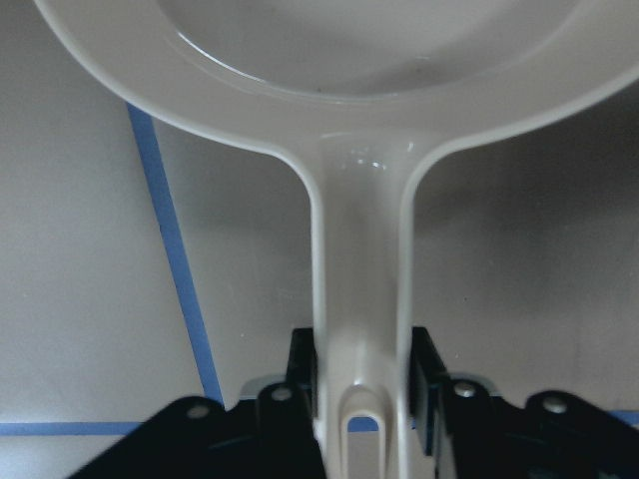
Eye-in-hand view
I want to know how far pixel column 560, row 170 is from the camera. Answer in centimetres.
Approximately 19.4 cm
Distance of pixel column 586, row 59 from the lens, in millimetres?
Approximately 151 mm
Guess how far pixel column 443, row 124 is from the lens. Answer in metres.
Approximately 0.155 m
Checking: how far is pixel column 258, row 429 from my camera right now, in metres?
Approximately 0.088 m
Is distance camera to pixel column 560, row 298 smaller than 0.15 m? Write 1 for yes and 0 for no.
0
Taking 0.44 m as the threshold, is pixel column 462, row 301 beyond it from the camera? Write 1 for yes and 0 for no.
0
